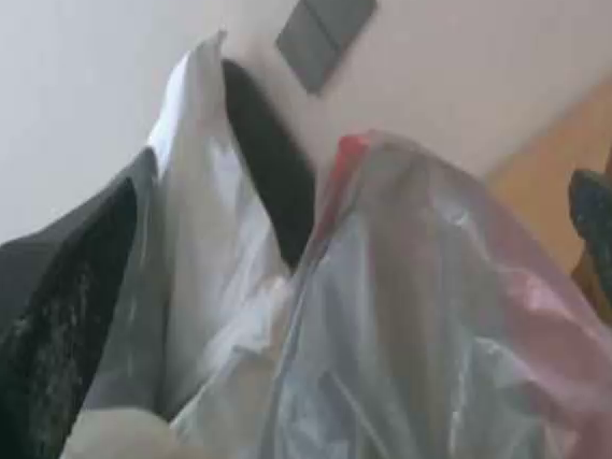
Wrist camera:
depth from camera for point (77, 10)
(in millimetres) 1120 mm.
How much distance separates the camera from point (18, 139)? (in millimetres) 1524 mm.
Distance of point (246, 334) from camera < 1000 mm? Yes.
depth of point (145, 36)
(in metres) 1.022 m.
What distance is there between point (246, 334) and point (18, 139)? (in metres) 1.246 m.
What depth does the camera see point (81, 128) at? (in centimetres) 129.4 cm.
